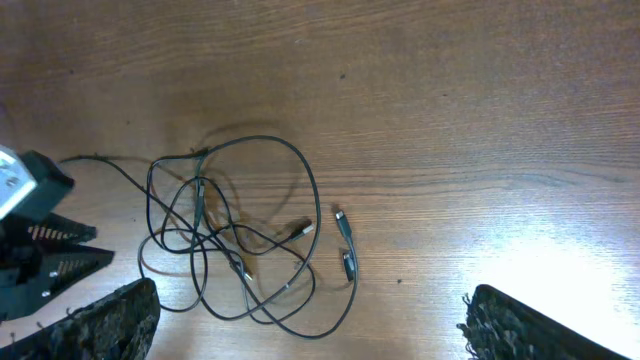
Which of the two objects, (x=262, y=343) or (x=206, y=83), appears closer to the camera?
(x=206, y=83)

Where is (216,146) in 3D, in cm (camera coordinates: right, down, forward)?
(-11.6, -3.8, 37.3)

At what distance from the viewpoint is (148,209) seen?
1.354 ft

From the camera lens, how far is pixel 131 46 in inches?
14.45

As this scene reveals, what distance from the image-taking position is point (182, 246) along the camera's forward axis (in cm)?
41.7

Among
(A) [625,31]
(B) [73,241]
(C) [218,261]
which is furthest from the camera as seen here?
(C) [218,261]

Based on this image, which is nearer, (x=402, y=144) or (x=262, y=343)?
(x=402, y=144)

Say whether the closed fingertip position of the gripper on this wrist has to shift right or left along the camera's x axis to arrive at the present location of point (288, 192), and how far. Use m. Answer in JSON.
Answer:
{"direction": "left", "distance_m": 0.032}

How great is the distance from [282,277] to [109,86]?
30.9 centimetres

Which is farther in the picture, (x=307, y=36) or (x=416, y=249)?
(x=416, y=249)

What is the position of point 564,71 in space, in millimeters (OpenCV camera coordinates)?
(222, -97, 288)

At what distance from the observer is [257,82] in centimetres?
34.7

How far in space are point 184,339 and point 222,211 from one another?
0.21 m

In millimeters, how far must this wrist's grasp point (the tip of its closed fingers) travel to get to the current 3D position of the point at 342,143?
261

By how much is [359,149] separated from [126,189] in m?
0.30

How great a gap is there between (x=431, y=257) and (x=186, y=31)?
0.36 metres

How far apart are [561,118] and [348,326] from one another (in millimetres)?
317

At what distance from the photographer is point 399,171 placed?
13.33 inches

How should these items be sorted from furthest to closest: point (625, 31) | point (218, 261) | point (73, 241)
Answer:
point (218, 261) > point (73, 241) > point (625, 31)

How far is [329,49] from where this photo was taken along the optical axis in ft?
1.06

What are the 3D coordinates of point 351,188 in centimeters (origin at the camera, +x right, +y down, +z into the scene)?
(3.7, 1.0, 35.3)

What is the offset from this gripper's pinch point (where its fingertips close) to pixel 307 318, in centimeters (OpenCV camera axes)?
(-1.2, 13.9, 30.9)

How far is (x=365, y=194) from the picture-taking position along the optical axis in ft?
1.15

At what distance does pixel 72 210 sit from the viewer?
17.31 inches

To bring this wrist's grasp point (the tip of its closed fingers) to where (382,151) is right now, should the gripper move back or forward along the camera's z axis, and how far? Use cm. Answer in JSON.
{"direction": "forward", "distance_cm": 24.2}

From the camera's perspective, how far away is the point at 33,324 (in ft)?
1.67

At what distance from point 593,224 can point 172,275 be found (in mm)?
484
